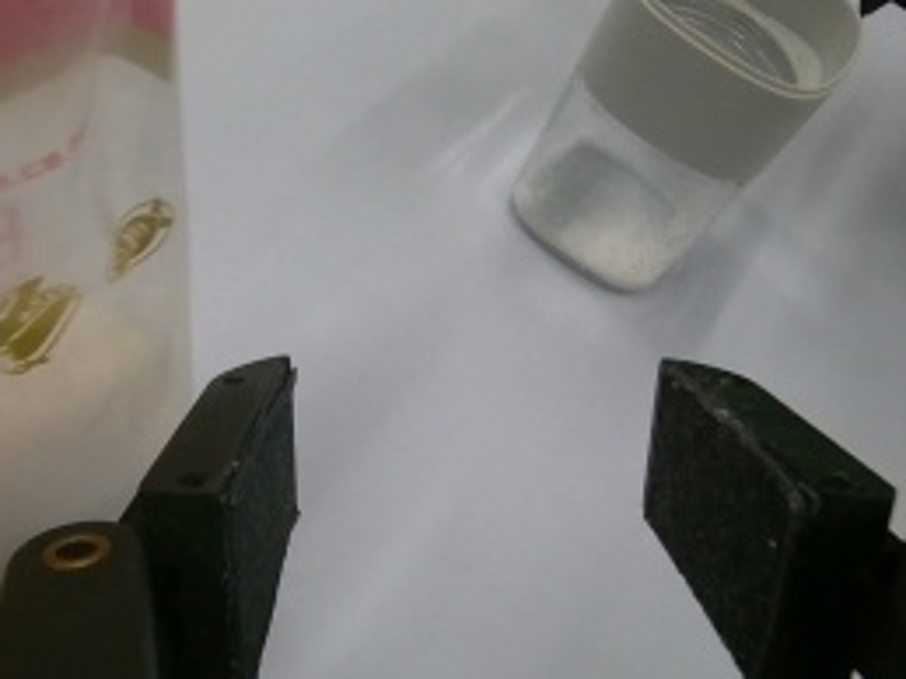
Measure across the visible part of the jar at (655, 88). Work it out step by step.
Real size: about 6.8 cm
Edges: (593, 37), (758, 173)
Size in pixels = sqrt((758 - 593)^2 + (173 - 37)^2) = 214 px
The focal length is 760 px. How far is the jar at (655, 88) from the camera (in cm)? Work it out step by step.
Depth = focal length * real size / size in pixels = 760 * 6.8 / 214 = 24.1 cm
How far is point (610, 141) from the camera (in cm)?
25.3
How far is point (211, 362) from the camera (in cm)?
24.7
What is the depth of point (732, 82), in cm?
21.8
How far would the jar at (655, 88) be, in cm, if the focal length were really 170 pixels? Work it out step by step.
Depth = focal length * real size / size in pixels = 170 * 6.8 / 214 = 5.4 cm
